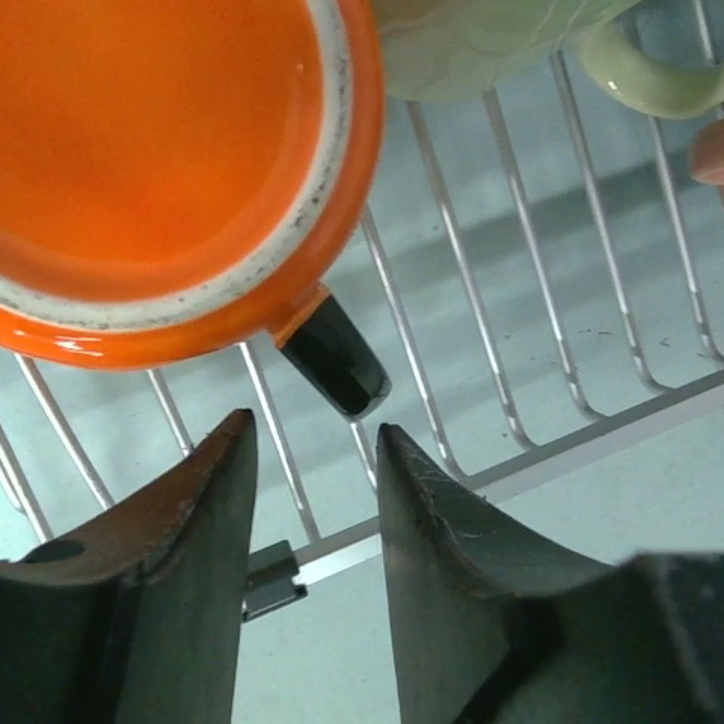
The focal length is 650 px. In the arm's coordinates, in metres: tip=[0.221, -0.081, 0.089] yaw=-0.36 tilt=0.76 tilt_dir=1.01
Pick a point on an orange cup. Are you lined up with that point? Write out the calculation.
Orange cup: pixel (103, 157)
Where the gripper would land if it went straight down: (271, 383)
Gap right in the image ~ -0.037 m
Gap up in the image ~ 0.056 m
Image right, in the arm's axes = (cos(yaw), sin(yaw)) = (cos(-0.36), sin(-0.36)) = (0.936, -0.352)
Image up, in the arm's axes = (-sin(yaw), cos(yaw)) = (0.352, 0.936)
Move = gap right * image right + gap up * image up = -0.037 * (0.936, -0.352) + 0.056 * (0.352, 0.936) = (-0.015, 0.065) m
New position = tip + move = (0.221, -0.081) + (-0.015, 0.065) = (0.206, -0.016) m
Distance to move = sqrt((-0.015)**2 + 0.065**2) = 0.067 m
Lined up (within 0.02 m)? 0.067 >= 0.02, so no
